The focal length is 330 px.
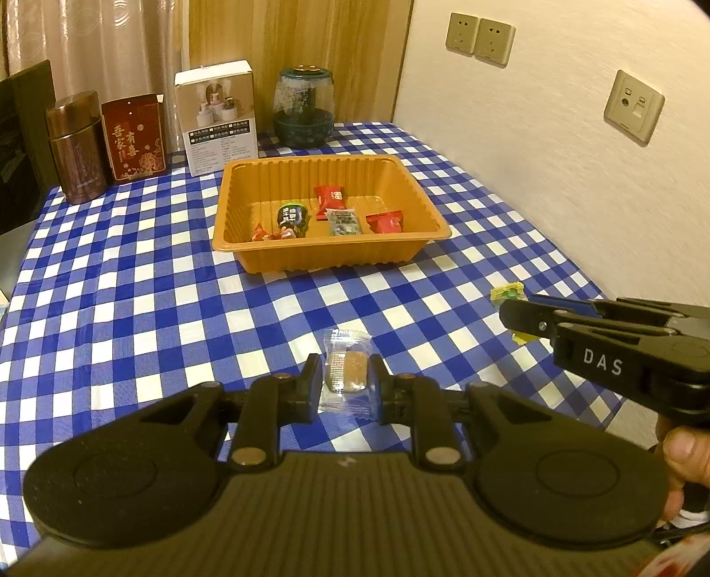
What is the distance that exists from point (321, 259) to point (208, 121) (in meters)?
0.336

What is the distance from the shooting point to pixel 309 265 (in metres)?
0.393

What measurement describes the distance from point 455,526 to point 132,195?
62.6 cm

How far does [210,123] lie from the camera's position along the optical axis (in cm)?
48.6

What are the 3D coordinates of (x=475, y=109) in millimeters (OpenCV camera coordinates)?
(260, -346, 568)

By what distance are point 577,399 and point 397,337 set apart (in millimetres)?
231

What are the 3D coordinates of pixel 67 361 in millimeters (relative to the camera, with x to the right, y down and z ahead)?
(-309, 90, 259)

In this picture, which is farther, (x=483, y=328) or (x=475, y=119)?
(x=475, y=119)

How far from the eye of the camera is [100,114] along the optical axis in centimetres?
40.4

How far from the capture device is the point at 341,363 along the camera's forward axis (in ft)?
0.489

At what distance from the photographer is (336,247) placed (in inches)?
14.49

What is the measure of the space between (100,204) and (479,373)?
0.637 m

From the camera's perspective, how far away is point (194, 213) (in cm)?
46.6

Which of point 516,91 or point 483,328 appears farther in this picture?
point 516,91

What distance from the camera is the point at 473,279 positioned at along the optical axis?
417 mm

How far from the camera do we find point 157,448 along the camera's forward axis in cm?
5.6

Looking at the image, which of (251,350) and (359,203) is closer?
(251,350)
